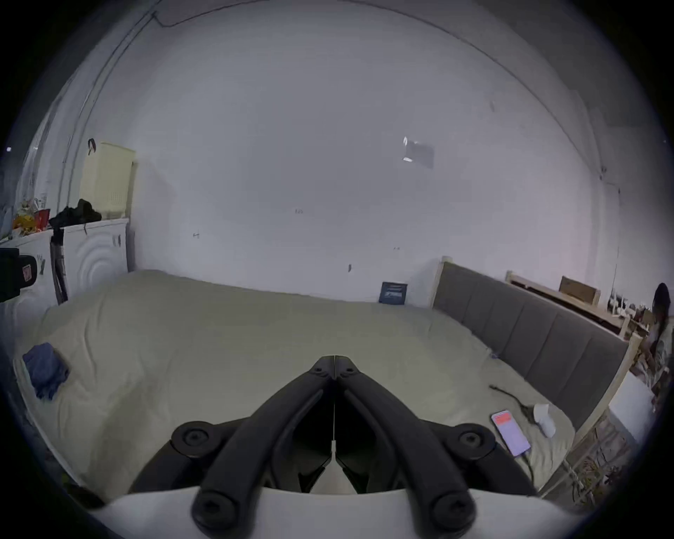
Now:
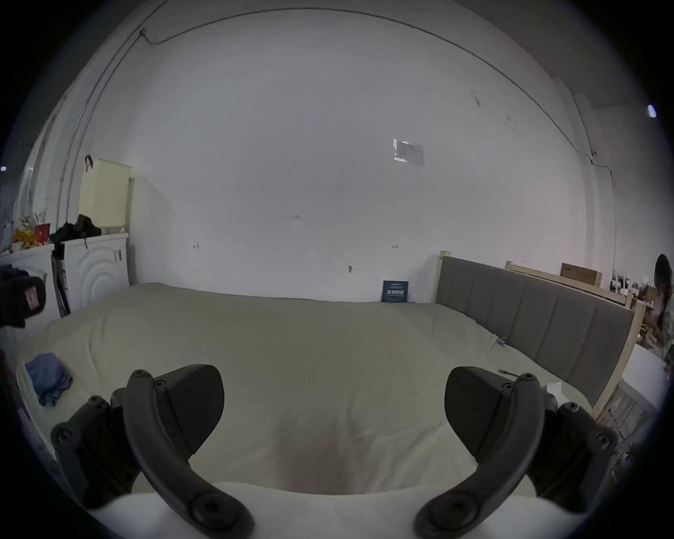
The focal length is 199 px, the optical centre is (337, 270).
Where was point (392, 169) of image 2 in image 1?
[400, 169]
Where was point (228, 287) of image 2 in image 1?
[226, 278]
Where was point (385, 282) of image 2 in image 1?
[384, 284]
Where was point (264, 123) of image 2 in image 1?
[272, 114]
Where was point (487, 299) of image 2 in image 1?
[484, 311]
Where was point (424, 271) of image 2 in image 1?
[424, 274]
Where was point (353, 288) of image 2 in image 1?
[352, 287]
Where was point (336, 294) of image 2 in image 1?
[334, 292]
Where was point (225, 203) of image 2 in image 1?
[228, 193]
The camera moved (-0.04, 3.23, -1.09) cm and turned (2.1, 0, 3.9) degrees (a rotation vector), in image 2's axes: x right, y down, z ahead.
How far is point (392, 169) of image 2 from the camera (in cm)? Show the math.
In image 1: (400, 169)
Lens distortion: too large to triangulate
Depth ≈ 111.1 cm
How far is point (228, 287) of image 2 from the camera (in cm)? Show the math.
In image 1: (226, 278)
Lens distortion: too large to triangulate
Depth ≈ 111.5 cm
